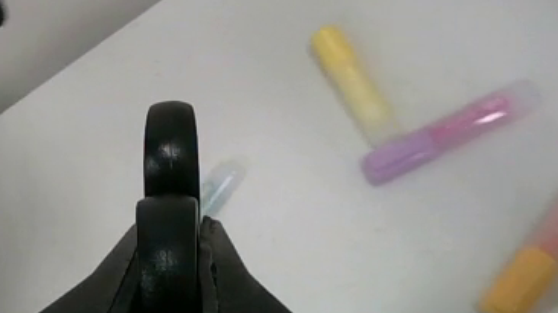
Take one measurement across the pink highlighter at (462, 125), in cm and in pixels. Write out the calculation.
Real size: about 12.0 cm
Edge pixels: (363, 173), (535, 91)
Size in the image = sqrt((535 - 363)^2 + (173 - 91)^2) = 191 px
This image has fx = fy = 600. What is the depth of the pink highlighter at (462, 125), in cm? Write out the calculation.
Depth = focal length * real size / size in the image = 600 * 12.0 / 191 = 37.7 cm
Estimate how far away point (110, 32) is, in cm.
66.3
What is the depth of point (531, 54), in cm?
40.2
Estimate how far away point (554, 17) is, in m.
0.408
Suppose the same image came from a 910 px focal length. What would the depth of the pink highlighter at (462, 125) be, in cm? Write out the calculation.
Depth = focal length * real size / size in the image = 910 * 12.0 / 191 = 57.2 cm
